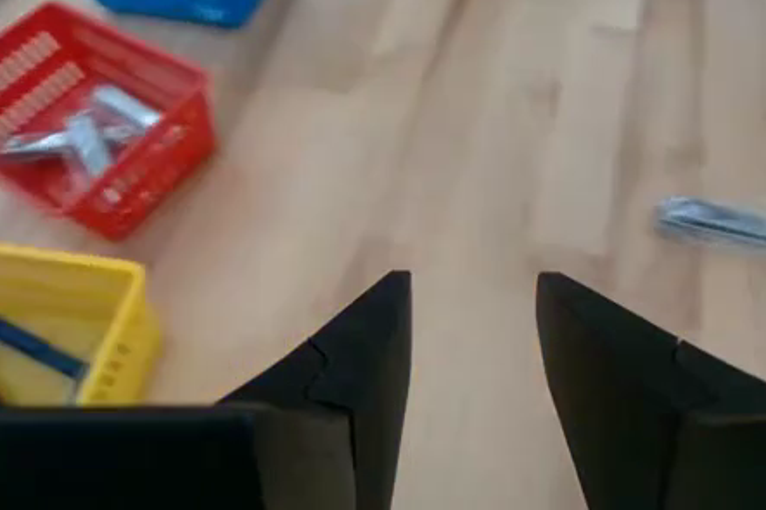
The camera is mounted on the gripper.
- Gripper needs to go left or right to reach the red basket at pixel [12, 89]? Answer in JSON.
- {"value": "left"}
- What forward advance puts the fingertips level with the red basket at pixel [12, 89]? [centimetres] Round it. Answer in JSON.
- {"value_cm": 27}
